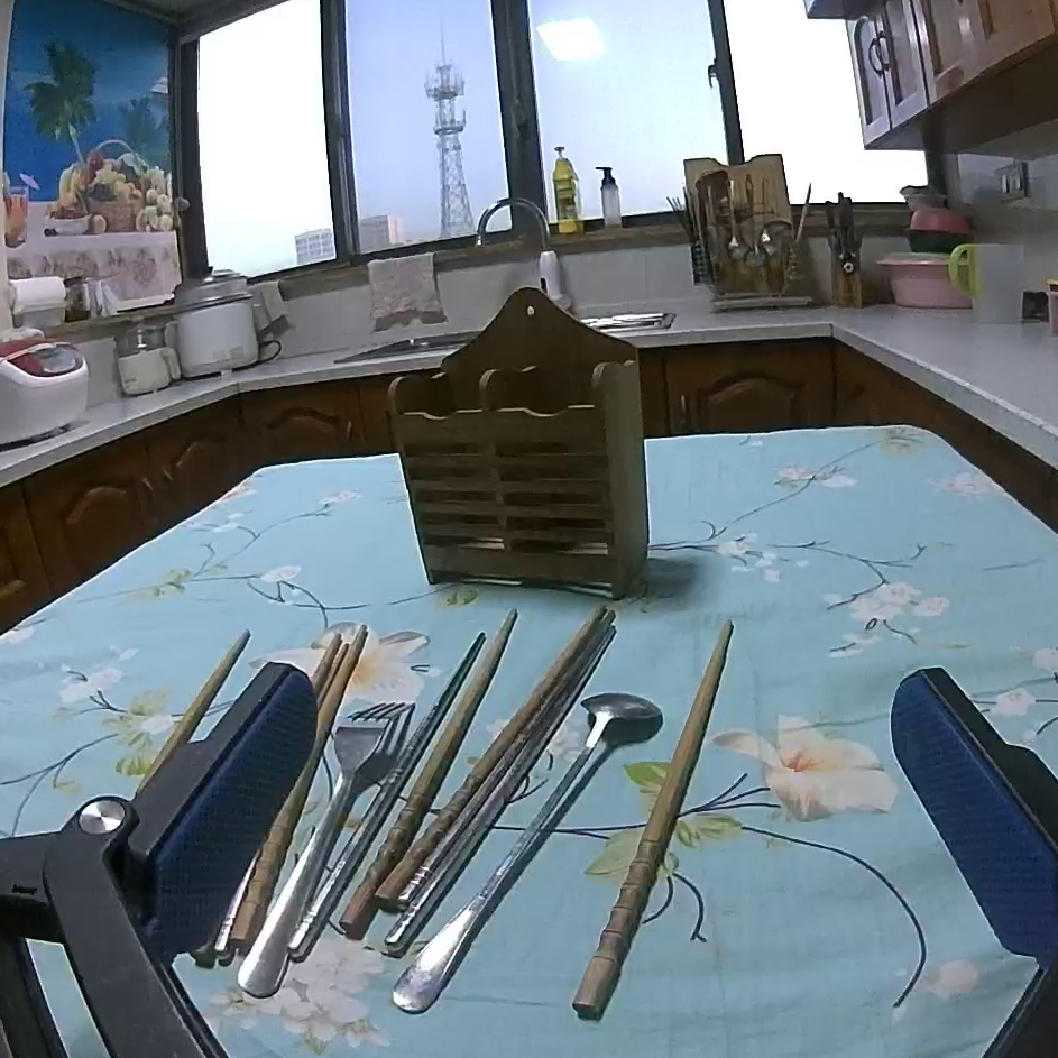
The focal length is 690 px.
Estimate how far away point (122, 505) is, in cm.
117.0
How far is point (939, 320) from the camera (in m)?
1.264
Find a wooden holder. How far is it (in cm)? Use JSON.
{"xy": [525, 475], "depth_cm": 41.0}
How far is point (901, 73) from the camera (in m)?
1.337
